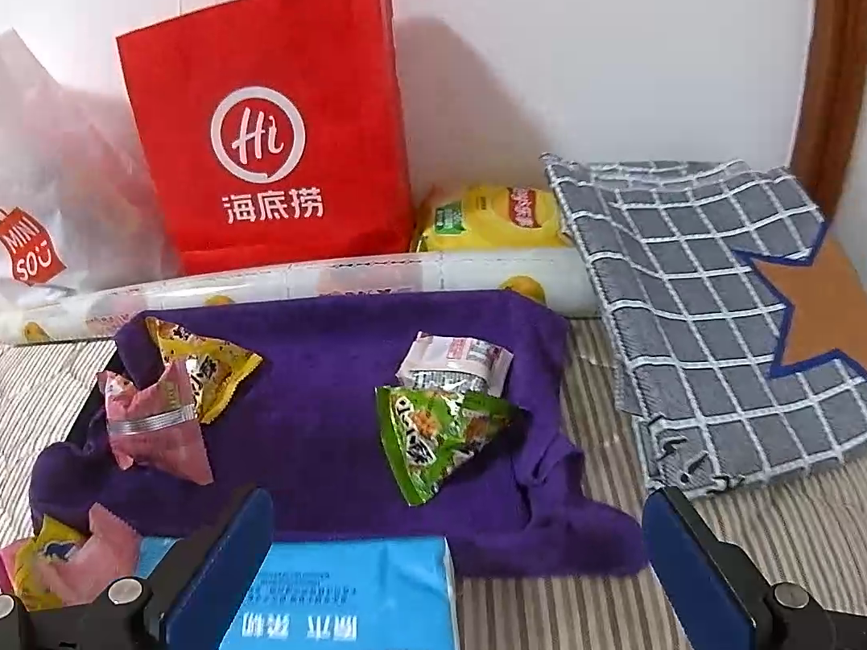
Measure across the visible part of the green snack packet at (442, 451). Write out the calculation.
Actual size ≈ 5.4 cm
Endpoints: (440, 485), (447, 391)
Size in pixels = sqrt((447 - 440)^2 + (485 - 391)^2) = 94 px
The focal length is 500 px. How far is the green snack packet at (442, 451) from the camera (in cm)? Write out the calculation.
Distance = focal length * actual size / size in pixels = 500 * 5.4 / 94 = 28.7 cm
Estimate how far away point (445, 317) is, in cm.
37.3
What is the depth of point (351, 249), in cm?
41.7
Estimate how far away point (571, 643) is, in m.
0.217
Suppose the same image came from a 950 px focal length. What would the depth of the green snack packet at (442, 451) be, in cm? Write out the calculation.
Distance = focal length * actual size / size in pixels = 950 * 5.4 / 94 = 54.6 cm
